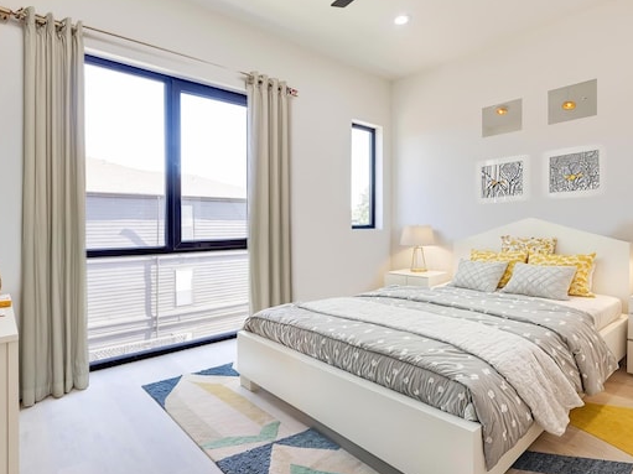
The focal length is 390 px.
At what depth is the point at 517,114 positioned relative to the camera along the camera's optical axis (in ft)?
12.8

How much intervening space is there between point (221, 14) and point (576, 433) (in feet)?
12.8

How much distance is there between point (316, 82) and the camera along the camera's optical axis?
4.12 meters

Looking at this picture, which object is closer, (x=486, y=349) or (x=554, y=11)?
(x=486, y=349)

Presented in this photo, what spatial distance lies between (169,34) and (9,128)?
4.57 ft

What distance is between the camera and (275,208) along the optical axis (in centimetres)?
365

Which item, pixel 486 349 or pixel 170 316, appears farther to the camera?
pixel 170 316

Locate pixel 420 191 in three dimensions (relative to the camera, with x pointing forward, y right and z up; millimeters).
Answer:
(4704, 1241, 552)

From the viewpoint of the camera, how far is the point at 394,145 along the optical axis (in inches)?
196

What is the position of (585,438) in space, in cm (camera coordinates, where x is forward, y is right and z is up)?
(210, 139, -105)

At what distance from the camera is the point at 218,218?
145 inches

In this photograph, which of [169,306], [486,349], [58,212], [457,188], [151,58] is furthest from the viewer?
[457,188]

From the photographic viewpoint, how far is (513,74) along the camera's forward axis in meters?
3.90

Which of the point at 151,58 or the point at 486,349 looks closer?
the point at 486,349

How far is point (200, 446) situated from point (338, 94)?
3676mm

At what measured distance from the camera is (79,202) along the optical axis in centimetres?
255

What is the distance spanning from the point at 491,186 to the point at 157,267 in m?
3.42

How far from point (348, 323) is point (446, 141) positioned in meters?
3.03

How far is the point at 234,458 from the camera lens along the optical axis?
1862 millimetres

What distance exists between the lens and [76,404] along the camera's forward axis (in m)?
2.37

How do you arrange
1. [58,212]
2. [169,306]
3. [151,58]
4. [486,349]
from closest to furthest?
[486,349], [58,212], [151,58], [169,306]

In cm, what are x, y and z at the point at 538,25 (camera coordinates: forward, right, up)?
(365, 205, 196)

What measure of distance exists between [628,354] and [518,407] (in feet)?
6.70
